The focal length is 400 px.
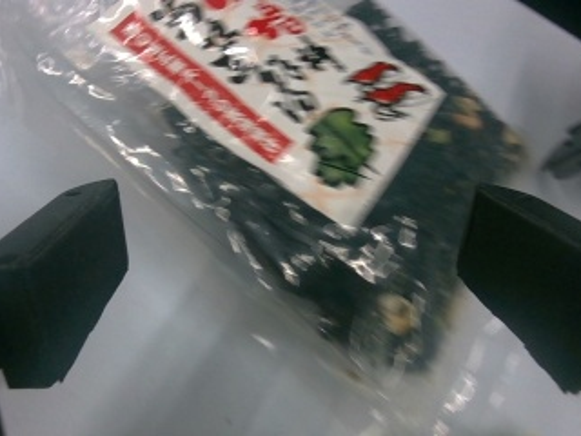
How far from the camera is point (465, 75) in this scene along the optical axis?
0.844 ft

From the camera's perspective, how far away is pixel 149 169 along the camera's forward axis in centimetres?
15.2

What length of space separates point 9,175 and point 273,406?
0.403ft

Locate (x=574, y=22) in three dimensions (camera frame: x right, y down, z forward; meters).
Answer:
(0.246, -0.169, 0.355)

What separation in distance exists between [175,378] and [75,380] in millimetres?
30

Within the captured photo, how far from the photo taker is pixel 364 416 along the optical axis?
138mm

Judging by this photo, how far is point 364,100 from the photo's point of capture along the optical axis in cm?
17.9

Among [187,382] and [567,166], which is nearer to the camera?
[187,382]

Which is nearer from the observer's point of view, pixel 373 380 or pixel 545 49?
pixel 373 380

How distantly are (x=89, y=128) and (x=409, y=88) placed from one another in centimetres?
14.2

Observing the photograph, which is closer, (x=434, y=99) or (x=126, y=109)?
(x=126, y=109)

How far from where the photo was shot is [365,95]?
0.18 m

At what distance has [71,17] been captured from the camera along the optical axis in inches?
6.73

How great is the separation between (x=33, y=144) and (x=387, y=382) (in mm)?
159

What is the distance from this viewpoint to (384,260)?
0.510 feet

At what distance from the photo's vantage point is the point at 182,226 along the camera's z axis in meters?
0.15

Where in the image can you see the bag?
(273,117)

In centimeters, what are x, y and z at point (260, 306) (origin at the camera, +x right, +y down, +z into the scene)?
(-1.1, 3.2, 14.4)
